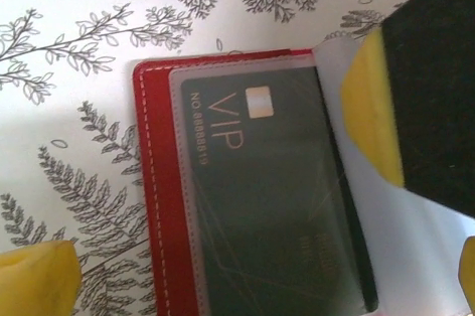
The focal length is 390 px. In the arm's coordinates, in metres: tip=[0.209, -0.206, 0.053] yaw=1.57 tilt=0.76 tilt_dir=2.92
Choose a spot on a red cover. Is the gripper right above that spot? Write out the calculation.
Red cover: at (177, 308)
Going straight down, the gripper lands at: (251, 248)
Error right in the image ≈ -0.022 m
Error up in the image ≈ -0.017 m
Image right, in the arm's axes = (cos(yaw), sin(yaw)) = (cos(1.57), sin(1.57)) = (0.001, 1.000)
Image up, in the arm's axes = (-sin(yaw), cos(yaw)) = (-1.000, 0.001)
Move = error right × image right + error up × image up = -0.022 × (0.001, 1.000) + (-0.017) × (-1.000, 0.001) = (0.017, -0.022) m
Goal = tip + move = (0.209, -0.206) + (0.017, -0.022) = (0.226, -0.228) m
Distance to move = √(0.017² + (-0.022)²) = 0.028 m
Lined up (within 0.02 m)? 0.028 ≥ 0.02, so no
